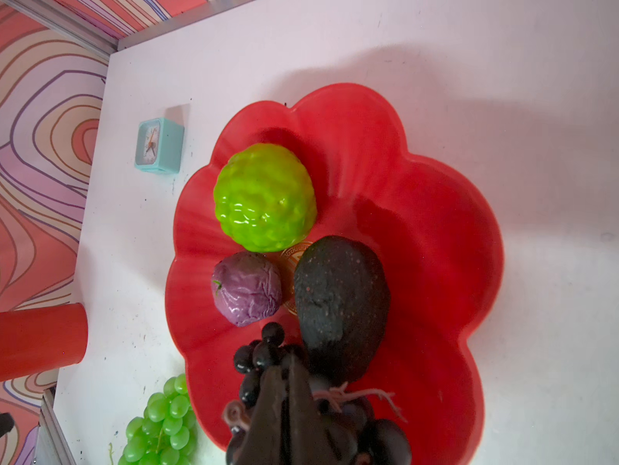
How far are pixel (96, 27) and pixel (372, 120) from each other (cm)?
62.9 cm.
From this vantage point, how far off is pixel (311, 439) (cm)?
6.2 cm.
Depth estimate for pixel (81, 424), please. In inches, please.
16.7 in.
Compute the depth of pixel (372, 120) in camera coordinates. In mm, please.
162 mm.
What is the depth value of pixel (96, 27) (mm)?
473 mm.
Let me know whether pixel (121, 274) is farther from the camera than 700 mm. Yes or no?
No.
